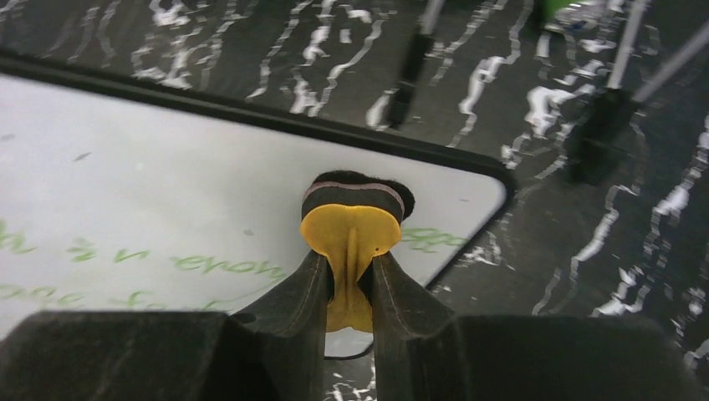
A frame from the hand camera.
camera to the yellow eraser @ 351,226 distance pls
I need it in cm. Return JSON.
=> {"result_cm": 11.9}
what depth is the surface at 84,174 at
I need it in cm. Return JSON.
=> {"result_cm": 12.2}
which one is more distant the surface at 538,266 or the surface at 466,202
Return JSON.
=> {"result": "surface at 538,266"}
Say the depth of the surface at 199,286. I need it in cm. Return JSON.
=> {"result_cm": 17.7}
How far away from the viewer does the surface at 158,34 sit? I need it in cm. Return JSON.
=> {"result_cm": 28.4}
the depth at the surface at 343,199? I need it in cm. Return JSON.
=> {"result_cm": 11.8}
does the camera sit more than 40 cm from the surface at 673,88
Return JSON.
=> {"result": false}
